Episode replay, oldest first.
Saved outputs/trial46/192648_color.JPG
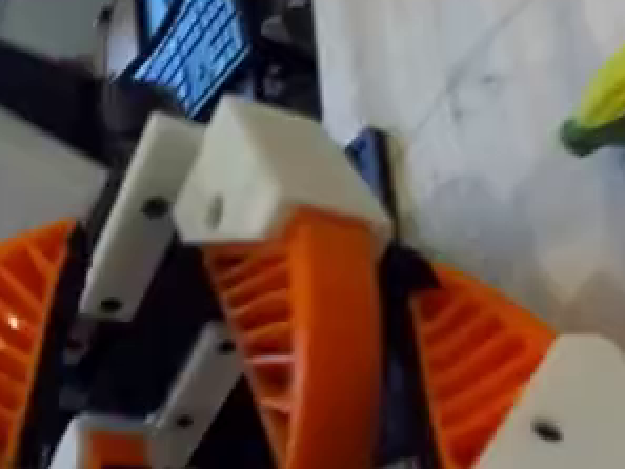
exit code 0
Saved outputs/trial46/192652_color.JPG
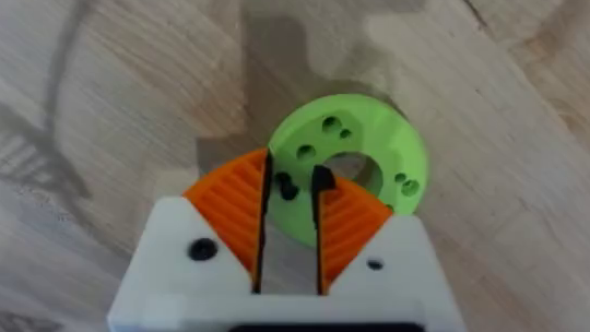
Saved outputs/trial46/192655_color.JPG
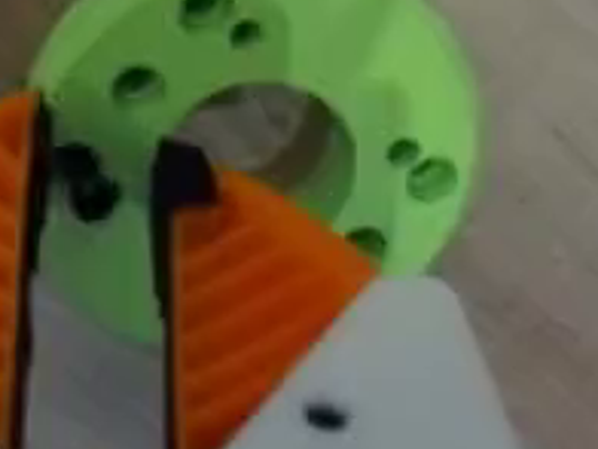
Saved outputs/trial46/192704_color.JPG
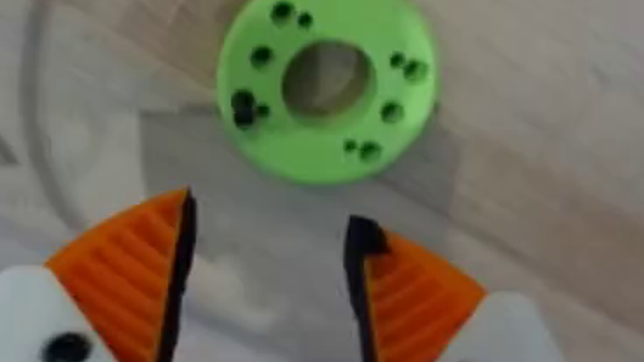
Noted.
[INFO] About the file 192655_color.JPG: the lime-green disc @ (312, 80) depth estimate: 20.0 cm
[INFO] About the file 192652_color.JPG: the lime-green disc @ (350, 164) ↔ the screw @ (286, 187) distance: 3.9 cm
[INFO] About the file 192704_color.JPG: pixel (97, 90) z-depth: 26.4 cm
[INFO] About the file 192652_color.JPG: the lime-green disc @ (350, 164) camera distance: 21.4 cm
